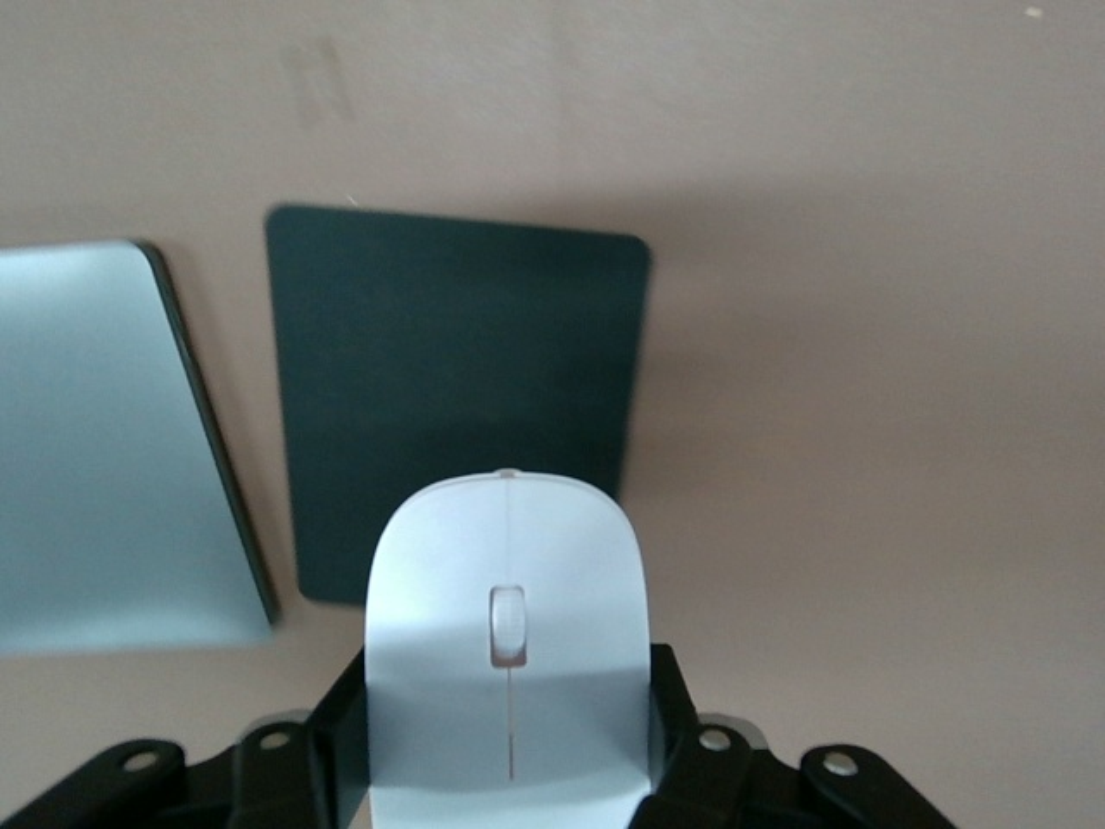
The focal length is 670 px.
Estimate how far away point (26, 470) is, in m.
0.322
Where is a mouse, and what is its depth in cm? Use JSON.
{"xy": [508, 603], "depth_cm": 14.0}
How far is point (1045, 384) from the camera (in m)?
0.295
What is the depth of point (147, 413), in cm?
30.6
